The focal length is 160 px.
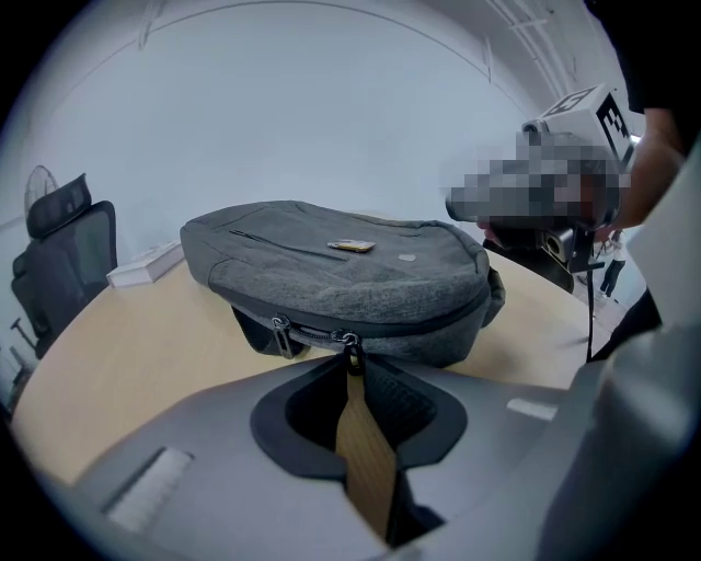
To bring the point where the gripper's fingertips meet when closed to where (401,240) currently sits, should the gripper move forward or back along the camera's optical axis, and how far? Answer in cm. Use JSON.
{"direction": "forward", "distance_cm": 14.5}

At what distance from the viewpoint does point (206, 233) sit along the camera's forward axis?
0.599 feet

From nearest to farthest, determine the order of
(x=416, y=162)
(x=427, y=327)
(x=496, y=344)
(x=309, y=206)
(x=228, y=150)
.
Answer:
(x=427, y=327) → (x=496, y=344) → (x=309, y=206) → (x=228, y=150) → (x=416, y=162)

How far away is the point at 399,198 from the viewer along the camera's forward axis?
967 mm

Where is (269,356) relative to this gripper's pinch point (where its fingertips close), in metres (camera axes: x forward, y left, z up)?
(0.008, 0.073, -0.011)

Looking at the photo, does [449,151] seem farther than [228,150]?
Yes

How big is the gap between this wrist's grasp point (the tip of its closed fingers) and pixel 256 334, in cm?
8.9

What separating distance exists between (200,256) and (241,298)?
0.085 meters

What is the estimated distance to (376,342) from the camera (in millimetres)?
106

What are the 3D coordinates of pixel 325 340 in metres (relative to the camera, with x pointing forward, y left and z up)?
(0.110, 0.018, -0.044)

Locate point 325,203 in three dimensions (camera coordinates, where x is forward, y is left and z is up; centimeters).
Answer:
(85.1, 14.0, 39.9)

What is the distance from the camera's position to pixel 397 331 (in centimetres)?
10.5

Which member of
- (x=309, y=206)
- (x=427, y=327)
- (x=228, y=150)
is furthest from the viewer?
(x=228, y=150)

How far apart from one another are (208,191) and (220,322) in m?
0.879

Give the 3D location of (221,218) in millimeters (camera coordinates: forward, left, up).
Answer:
(226, 216, 97)

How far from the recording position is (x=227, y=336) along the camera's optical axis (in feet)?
0.424

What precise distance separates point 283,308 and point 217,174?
0.929 m

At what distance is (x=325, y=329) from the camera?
0.361 ft

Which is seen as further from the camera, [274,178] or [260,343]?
[274,178]

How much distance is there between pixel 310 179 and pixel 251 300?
837 mm

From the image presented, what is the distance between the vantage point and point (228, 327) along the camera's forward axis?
139mm

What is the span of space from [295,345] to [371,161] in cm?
98.7

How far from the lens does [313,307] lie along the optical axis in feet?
0.355

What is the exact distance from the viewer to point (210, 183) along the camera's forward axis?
60.2 centimetres

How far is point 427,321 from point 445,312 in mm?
16

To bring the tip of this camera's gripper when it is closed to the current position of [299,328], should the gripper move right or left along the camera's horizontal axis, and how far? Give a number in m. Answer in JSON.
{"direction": "left", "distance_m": 0.045}

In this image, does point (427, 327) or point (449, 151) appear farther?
point (449, 151)
